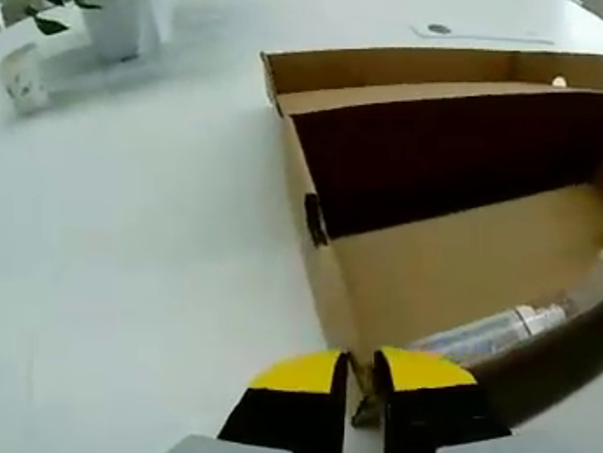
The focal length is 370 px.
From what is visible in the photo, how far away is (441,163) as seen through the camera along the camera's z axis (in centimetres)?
24.6

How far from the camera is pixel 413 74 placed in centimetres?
35.0

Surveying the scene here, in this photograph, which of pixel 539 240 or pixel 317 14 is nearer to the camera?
pixel 539 240

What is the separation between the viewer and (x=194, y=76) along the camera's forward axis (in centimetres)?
41.7

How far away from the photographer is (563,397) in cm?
17.0

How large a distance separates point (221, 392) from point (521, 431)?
17.5 cm

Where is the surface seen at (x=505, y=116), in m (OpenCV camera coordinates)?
(0.144, -0.077, 0.226)

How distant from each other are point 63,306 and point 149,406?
0.340ft

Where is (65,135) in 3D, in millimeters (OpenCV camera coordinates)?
(-281, -94, 359)

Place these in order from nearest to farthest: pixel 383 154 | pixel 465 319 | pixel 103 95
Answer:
pixel 465 319 → pixel 383 154 → pixel 103 95

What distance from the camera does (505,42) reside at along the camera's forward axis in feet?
1.573

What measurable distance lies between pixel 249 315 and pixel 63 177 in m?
0.246

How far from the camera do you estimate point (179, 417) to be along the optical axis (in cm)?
18.7

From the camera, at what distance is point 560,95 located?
0.220m

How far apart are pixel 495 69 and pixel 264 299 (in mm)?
359

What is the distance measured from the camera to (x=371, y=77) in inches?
13.64

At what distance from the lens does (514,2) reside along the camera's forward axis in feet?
2.129

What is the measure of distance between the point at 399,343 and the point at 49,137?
428mm

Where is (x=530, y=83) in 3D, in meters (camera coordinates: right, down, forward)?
(0.255, -0.160, 0.336)

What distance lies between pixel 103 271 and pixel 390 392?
0.779 ft

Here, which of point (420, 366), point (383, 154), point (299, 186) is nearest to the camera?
point (420, 366)
